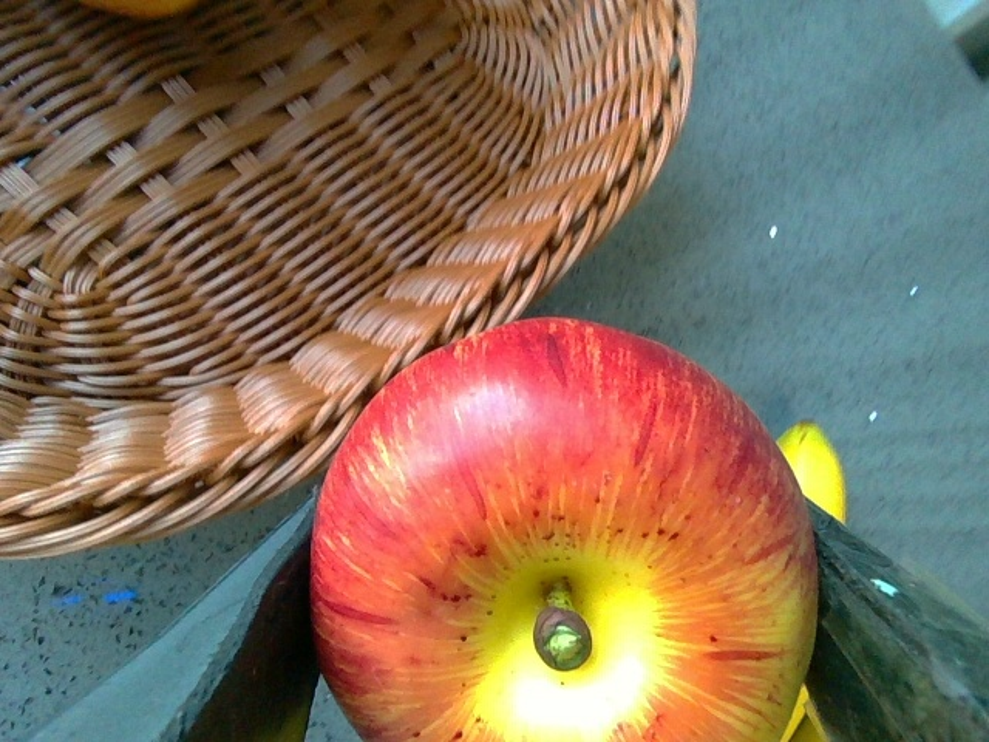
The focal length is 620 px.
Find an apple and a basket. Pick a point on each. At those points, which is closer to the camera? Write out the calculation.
Apple: at (564, 537), depth ≈ 6.9 cm
Basket: at (266, 200), depth ≈ 22.1 cm
Depths: 6.9 < 22.1
Closer to the camera: apple
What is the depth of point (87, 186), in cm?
20.2
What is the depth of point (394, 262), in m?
0.239
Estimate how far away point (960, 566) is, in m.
0.340
